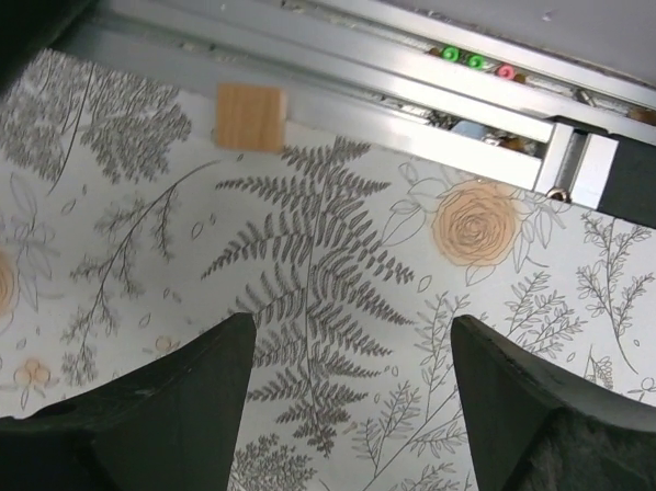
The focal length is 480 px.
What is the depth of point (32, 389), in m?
0.23
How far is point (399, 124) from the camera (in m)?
0.23
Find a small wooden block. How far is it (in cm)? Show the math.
Location: (251, 104)
Edges: (216, 115), (284, 120)
Apparent span = sqrt((284 - 216)**2 + (120 - 115)**2) = 68 px
Actual span ~ 2.7 cm
Depth = focal length * actual span / apparent span = 480 * 2.7 / 68 = 19.1 cm
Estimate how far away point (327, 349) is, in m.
0.23
